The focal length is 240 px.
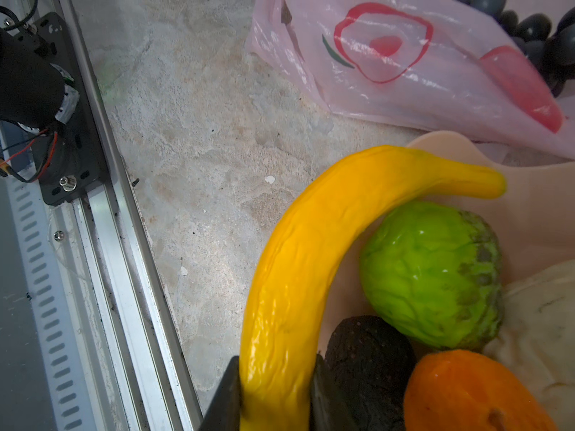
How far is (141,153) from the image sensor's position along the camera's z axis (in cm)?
24.8

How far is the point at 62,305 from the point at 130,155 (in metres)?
0.156

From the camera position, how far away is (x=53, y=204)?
243 millimetres

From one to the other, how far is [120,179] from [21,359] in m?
0.199

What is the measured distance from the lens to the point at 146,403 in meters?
0.203

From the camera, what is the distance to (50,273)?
237 millimetres

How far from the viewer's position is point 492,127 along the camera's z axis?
14.8 cm

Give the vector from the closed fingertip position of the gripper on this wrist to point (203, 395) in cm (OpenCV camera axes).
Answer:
(-6.8, 9.0, 10.8)

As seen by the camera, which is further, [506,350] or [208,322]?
[208,322]

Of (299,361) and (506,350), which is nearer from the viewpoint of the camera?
(299,361)

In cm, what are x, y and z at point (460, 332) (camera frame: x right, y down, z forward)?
(8.1, 5.2, 11.4)

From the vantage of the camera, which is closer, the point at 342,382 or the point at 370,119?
the point at 342,382

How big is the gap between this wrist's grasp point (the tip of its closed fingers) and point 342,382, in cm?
6.3

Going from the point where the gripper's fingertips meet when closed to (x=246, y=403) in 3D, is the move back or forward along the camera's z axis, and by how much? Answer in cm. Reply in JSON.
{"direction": "back", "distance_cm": 2.7}

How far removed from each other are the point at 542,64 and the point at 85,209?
0.388 m

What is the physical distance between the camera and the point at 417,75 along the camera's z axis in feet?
0.510

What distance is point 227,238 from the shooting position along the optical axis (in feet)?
0.720

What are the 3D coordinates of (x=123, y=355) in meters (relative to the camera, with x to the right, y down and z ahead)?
(-0.155, 0.124, 0.216)

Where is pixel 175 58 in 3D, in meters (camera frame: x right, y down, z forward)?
(-0.119, -0.155, 0.261)

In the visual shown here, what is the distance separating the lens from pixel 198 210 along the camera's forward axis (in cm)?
22.8

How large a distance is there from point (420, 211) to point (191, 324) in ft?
0.657

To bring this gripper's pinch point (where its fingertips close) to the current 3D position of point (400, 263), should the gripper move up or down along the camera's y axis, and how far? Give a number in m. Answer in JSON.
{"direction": "up", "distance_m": 0.033}

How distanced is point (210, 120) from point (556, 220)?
0.267 metres

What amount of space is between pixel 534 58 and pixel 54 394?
0.456m

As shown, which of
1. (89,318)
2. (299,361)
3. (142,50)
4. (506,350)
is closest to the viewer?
(299,361)

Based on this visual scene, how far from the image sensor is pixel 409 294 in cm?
12.0

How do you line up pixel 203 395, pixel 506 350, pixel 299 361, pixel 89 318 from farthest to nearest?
pixel 89 318 → pixel 203 395 → pixel 506 350 → pixel 299 361
